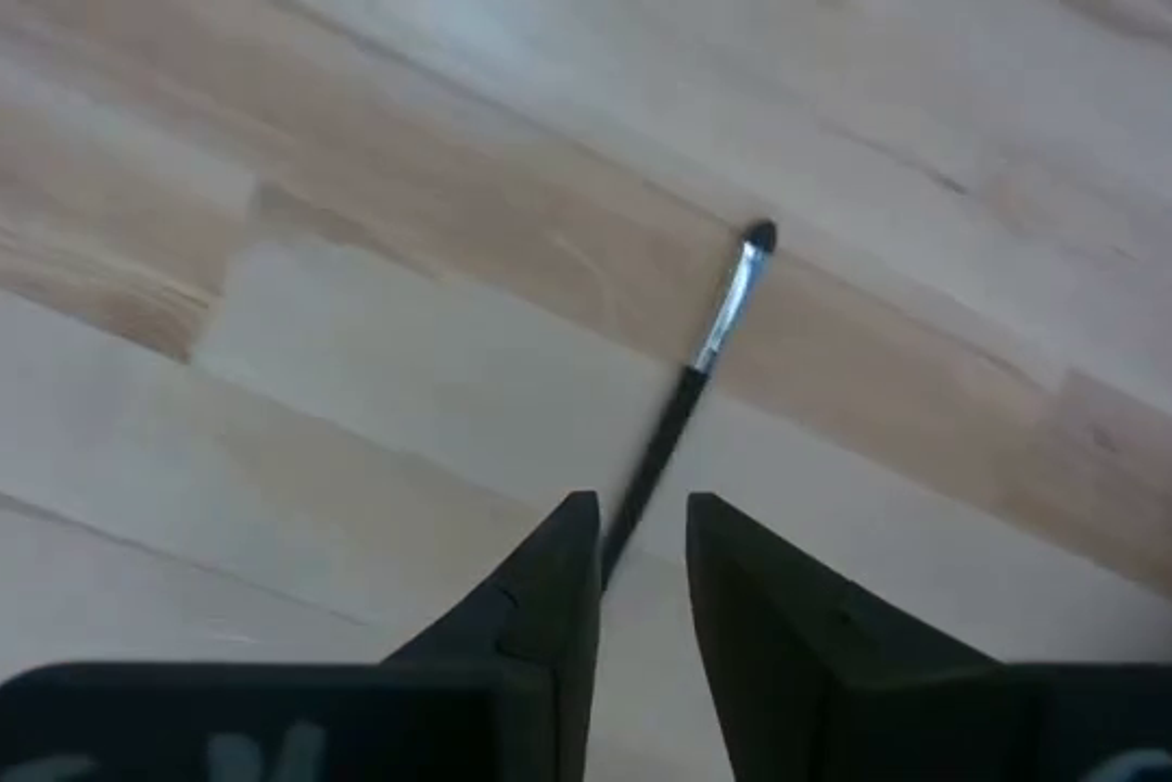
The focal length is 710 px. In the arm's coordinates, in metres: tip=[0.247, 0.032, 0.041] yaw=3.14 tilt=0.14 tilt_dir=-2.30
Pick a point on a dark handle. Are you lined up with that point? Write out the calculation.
Dark handle: pixel (691, 383)
Going straight down, the gripper lands at: (597, 412)
Gap right in the image ≈ 0.022 m
Gap up in the image ≈ 0.007 m
Image right, in the arm's axes = (cos(yaw), sin(yaw)) = (cos(3.14), sin(3.14)) = (-1.000, 0.002)
Image up, in the arm's axes = (-sin(yaw), cos(yaw)) = (-0.002, -1.000)
Move = gap right × image right + gap up × image up = 0.022 × (-1.000, 0.002) + 0.007 × (-0.002, -1.000) = (-0.022, -0.007) m
Goal = tip + move = (0.247, 0.032) + (-0.022, -0.007) = (0.225, 0.025) m
Length of the move = √((-0.022)² + (-0.007)²) = 0.023 m
Lined up (within 0.02 m)? 0.023 ≥ 0.02, so no
